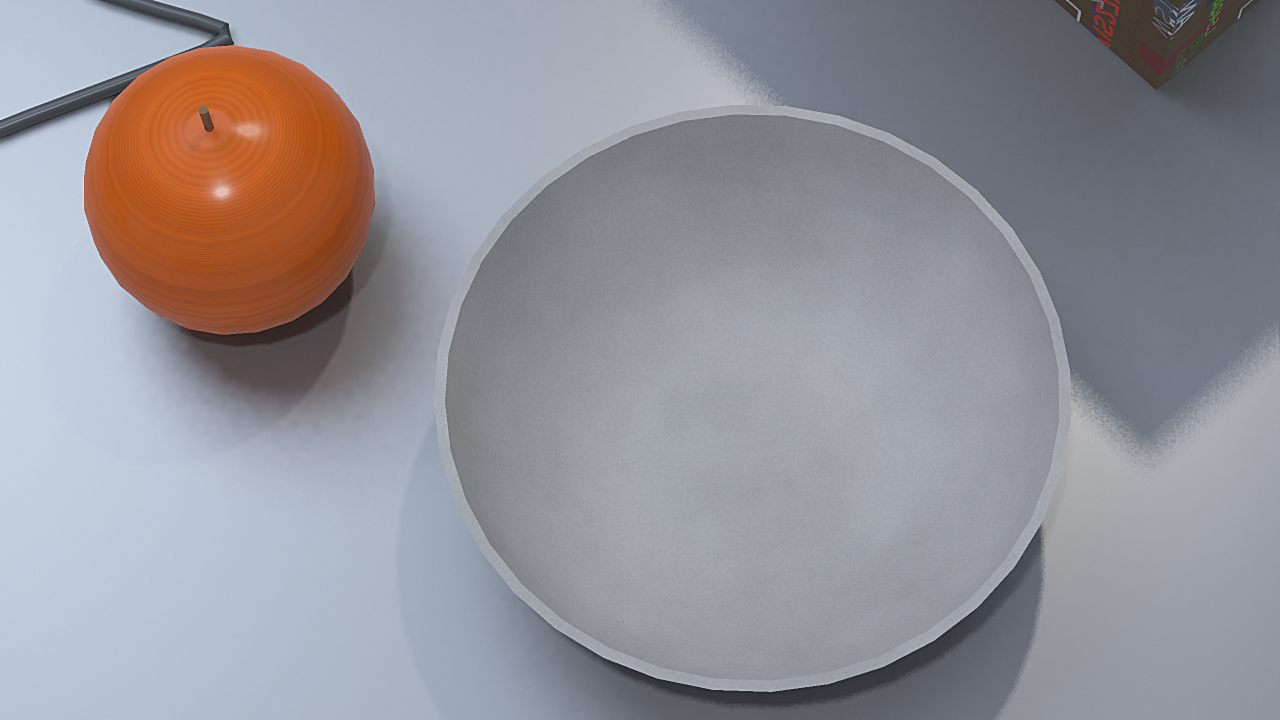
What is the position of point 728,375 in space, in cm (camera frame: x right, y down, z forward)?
(2.5, 0.4, 85.2)

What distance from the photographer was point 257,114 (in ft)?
2.66

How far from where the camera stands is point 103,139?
2.696ft

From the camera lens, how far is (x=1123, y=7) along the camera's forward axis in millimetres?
870

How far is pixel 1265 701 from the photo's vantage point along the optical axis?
0.81 m

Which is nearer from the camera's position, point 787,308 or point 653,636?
point 653,636

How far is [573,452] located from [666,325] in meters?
0.05

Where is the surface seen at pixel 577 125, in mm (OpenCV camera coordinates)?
(-18, -69, 889)

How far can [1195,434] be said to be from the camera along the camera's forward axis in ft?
2.77

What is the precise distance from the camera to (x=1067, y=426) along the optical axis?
797mm

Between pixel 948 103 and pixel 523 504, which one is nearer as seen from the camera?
pixel 523 504

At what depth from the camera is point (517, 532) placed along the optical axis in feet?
2.66

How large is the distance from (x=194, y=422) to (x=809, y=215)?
184mm

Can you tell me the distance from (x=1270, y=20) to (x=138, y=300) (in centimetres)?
34.3

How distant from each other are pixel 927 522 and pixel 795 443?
0.04 metres

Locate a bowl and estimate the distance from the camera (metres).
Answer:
[752,398], 0.849 metres

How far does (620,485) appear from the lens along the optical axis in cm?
83.9
